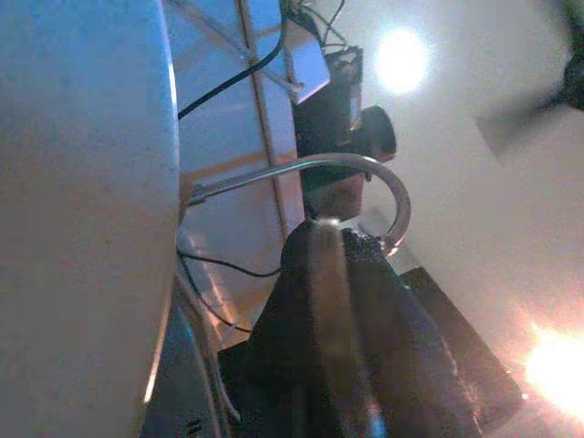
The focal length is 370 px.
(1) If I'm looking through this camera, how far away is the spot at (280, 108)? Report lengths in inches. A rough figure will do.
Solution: 19in
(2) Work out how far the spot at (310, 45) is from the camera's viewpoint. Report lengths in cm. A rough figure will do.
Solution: 41cm
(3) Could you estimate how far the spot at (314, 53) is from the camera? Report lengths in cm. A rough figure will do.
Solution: 42cm
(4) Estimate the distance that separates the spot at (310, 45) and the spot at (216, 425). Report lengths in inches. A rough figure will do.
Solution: 20in
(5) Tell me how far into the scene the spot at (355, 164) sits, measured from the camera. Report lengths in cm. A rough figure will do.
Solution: 45cm
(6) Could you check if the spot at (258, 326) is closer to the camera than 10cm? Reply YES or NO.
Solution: YES
